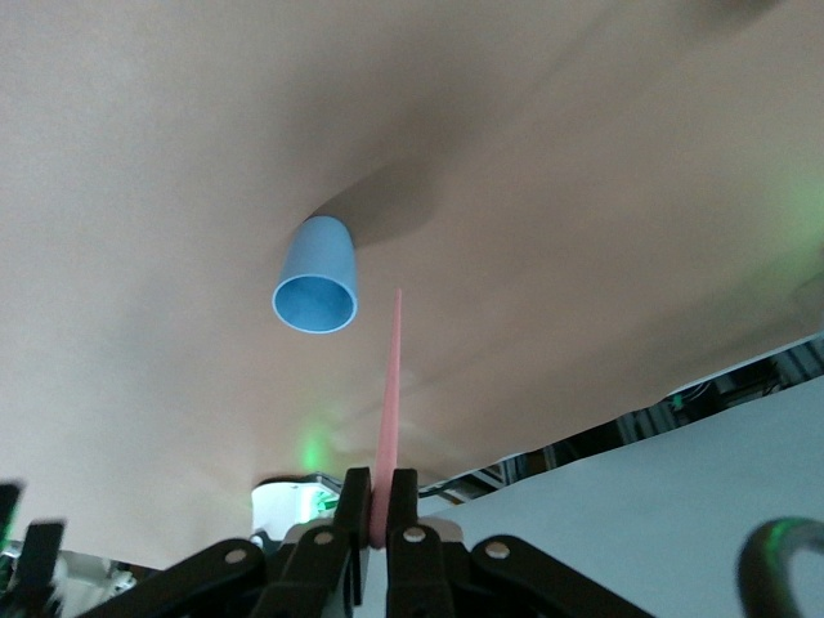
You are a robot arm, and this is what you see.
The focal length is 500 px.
Q: Please, the length of the blue cup near (316, 292)?
a: 247 millimetres
b: 171 millimetres
c: 118 millimetres
d: 356 millimetres
A: c
Q: Quick check: width of the blue cup near (316, 292)?
a: 199 millimetres
b: 341 millimetres
c: 68 millimetres
d: 117 millimetres
A: c
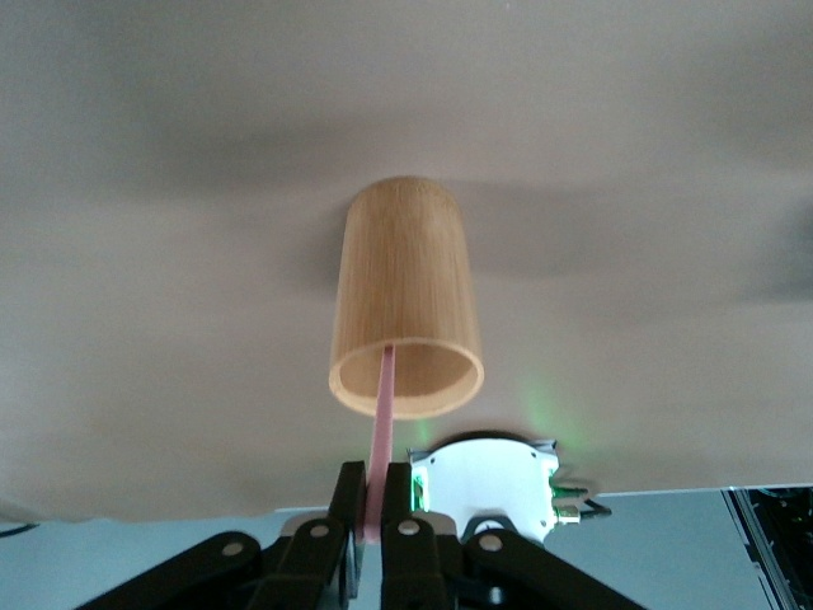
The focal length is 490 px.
Q: Please, the length of the bamboo cup near (404, 276)?
a: 149 millimetres
b: 258 millimetres
A: a
Q: Quick check: width of the bamboo cup near (404, 276)?
a: 224 millimetres
b: 388 millimetres
c: 129 millimetres
d: 75 millimetres
A: d
